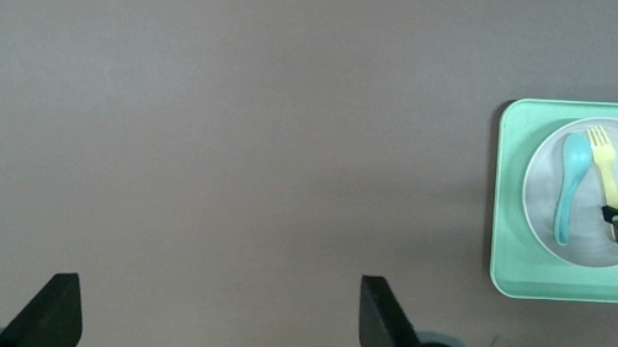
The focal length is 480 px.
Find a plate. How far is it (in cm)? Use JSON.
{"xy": [592, 250], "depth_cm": 63.7}
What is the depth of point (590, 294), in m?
0.64
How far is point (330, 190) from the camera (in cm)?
64.1
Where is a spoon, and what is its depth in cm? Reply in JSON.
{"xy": [579, 158], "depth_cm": 62.8}
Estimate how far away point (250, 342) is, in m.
0.65
